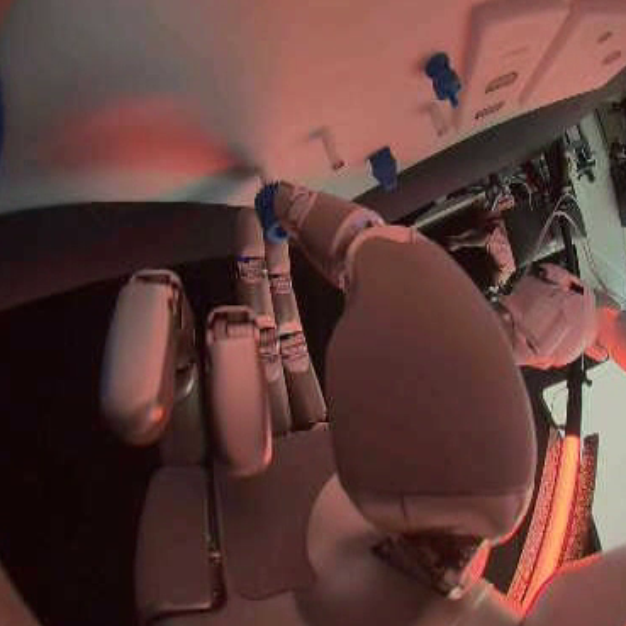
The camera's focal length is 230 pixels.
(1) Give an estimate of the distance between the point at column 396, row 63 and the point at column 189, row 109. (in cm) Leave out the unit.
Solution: 9.2
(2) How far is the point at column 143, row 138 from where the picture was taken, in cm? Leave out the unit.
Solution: 6.7
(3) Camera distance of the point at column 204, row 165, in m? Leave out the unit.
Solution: 0.102
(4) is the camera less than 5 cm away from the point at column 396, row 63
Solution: no
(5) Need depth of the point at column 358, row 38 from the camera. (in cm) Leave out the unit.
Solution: 6.2
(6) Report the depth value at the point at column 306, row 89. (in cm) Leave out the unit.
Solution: 8.2
